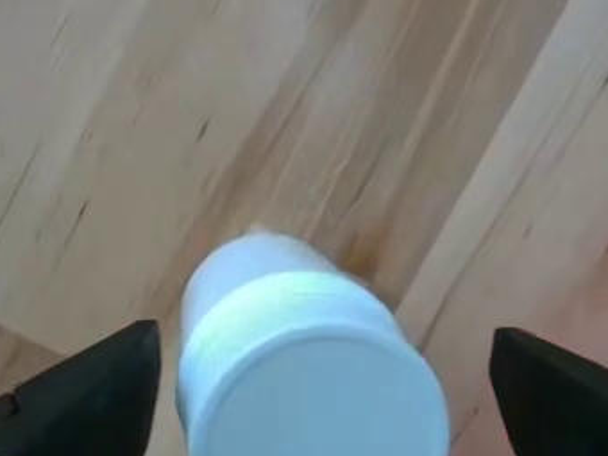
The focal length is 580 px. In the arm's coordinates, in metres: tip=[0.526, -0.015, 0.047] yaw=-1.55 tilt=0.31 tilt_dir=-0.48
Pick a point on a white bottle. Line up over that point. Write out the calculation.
White bottle: at (312, 415)
Spot straight below the gripper: (336, 357)
Gap right in the picture ≈ -0.011 m
Gap up in the picture ≈ 0.001 m
Picture right, in the arm's axes = (cos(yaw), sin(yaw)) = (cos(-1.55), sin(-1.55)) = (0.021, -1.000)
Picture up, in the arm's axes = (-sin(yaw), cos(yaw)) = (1.000, 0.021)
Move = gap right * picture right + gap up * picture up = -0.011 * (0.021, -1.000) + 0.001 * (1.000, 0.021) = (0.001, 0.011) m
Target = tip + move = (0.526, -0.015) + (0.001, 0.011) = (0.527, -0.004) m
Distance to move = sqrt(0.001^2 + 0.011^2) = 0.011 m
Lined up before moving (within 0.02 m)? 0.011 < 0.02, so yes
